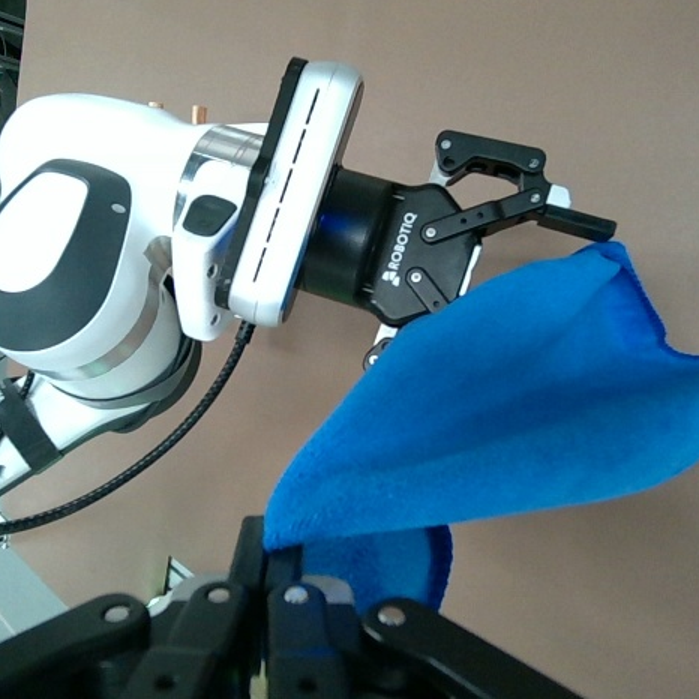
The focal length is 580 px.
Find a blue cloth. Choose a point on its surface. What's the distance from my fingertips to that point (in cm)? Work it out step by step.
Where the fingertips would meet: pixel (276, 552), depth ≈ 16.4 cm
Blue cloth: pixel (539, 395), depth ≈ 18.7 cm
Ahead = object depth - fingertip depth = 18.7 - 16.4 = 2.3 cm
Right of the fingertips ≈ 8.3 cm
Down from the fingertips ≈ -4.2 cm
Straight-line distance = √(ahead² + right² + down²) = √(2.3² + 8.3² + (-4.2)²) = 9.6 cm
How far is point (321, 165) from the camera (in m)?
0.295
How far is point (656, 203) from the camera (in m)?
0.456
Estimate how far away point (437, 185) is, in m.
0.314
